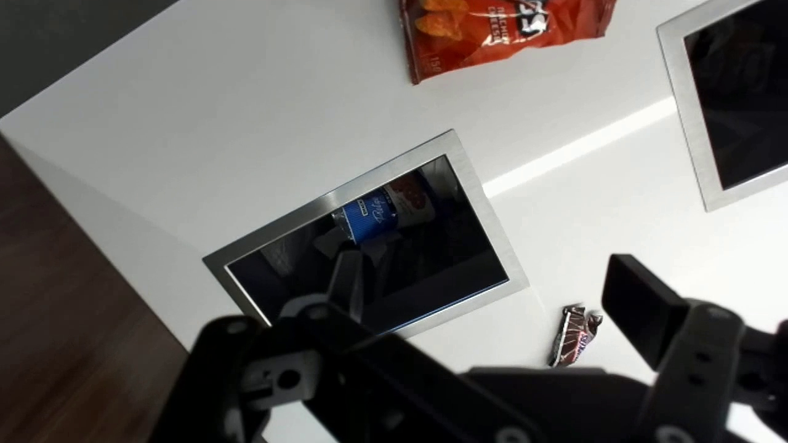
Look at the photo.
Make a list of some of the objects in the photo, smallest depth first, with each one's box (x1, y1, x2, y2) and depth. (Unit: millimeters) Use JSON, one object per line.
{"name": "red chip bag", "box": [400, 0, 616, 84], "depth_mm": 345}
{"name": "small brown candy bar", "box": [548, 305, 602, 367], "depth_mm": 485}

